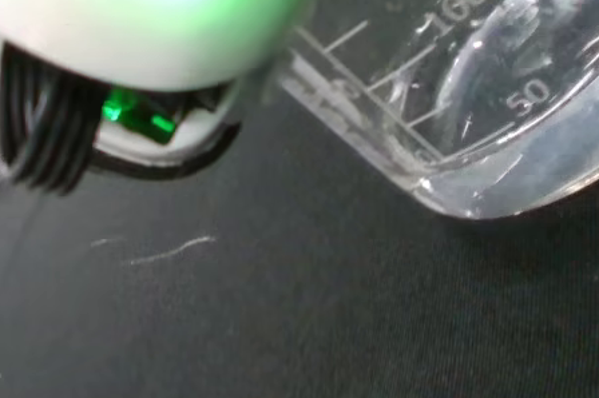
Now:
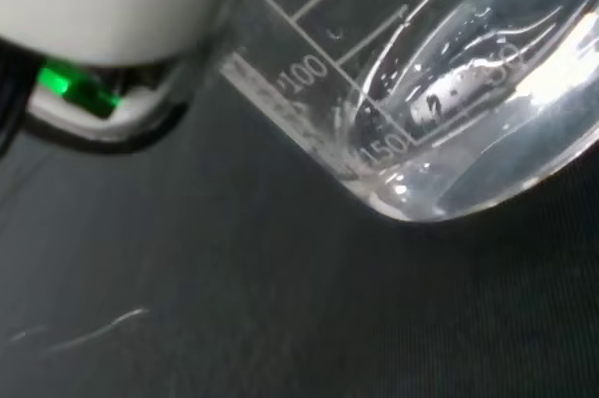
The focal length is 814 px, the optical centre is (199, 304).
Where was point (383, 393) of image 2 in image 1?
[409, 365]
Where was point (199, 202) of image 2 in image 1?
[270, 127]
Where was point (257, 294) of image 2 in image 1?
[312, 240]
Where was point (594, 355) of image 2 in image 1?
[592, 365]
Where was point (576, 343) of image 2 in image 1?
[580, 350]
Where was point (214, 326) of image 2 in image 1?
[272, 266]
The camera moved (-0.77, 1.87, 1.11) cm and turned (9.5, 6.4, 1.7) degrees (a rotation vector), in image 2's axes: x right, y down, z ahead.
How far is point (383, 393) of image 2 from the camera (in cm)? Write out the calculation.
In image 1: (409, 365)
Lens distortion: small
With the camera's turn undone = (409, 365) rotated by (-9.5, -6.4, -1.7) degrees = (322, 496)
Parallax in y = 496 - 393 = 103 px
Pixels from centre = 496 - 304 = 192 px
Depth = (focal length * move down - pixels from centre * move ahead) / parallax = (814 * 1.87 - 192 * 1.11) / 103 = (1522.18 - 213.12) / 103 = 1309.06 / 103 = 12.7 cm
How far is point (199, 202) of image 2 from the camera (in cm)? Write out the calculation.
In image 1: (270, 127)
Lens distortion: small
With the camera's turn undone = (270, 127) rotated by (-9.5, -6.4, -1.7) degrees = (175, 264)
Parallax in y = 264 - 202 = 62 px
Pixels from centre = 264 - 304 = -40 px
Depth = (focal length * move down - pixels from centre * move ahead) / parallax = (814 * 1.87 - (-40) * 1.11) / 62 = (1522.18 - (-44.4)) / 62 = 1566.58 / 62 = 25.3 cm
